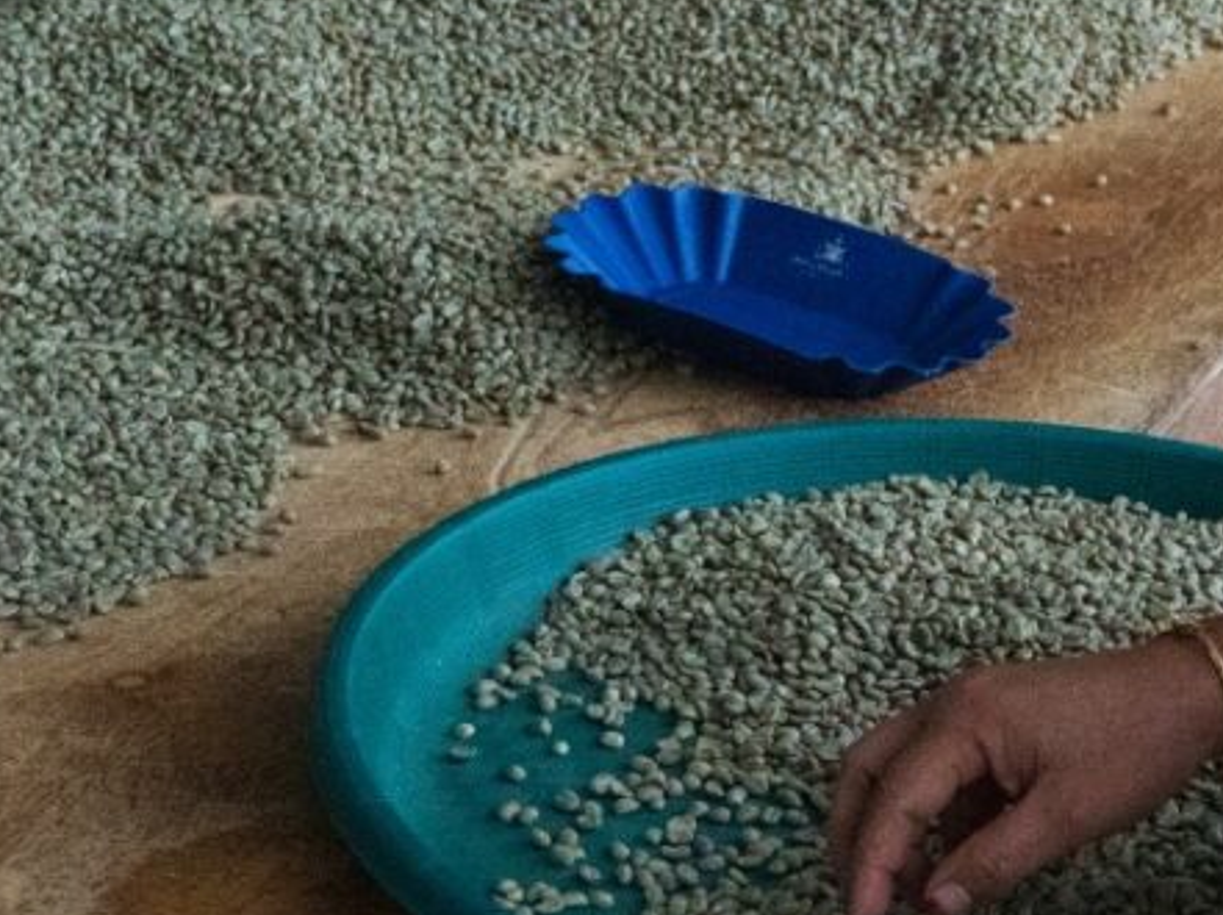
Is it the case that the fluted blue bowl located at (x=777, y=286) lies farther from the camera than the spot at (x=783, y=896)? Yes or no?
Yes.
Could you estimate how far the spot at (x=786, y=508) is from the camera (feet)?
6.6 ft.
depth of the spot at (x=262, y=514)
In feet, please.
6.6 ft.
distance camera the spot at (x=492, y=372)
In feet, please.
7.0 ft.
